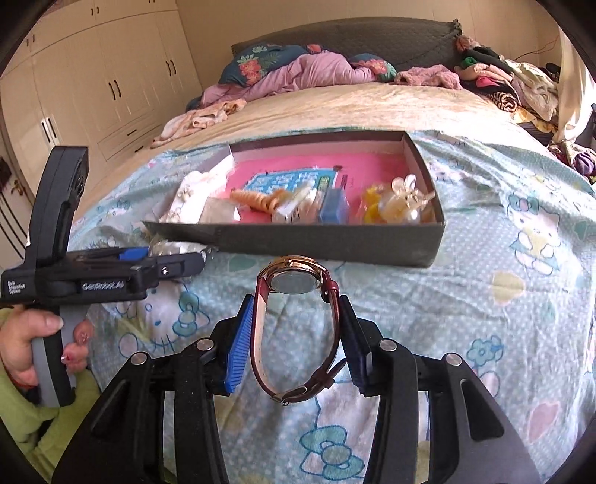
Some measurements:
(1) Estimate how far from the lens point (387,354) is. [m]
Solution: 0.069 meters
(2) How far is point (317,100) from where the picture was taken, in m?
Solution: 0.776 meters
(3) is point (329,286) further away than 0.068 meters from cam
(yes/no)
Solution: yes
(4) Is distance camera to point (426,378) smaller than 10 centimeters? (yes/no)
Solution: yes
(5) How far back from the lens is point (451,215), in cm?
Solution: 18.2 centimeters
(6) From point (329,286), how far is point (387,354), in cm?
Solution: 4.9 centimeters
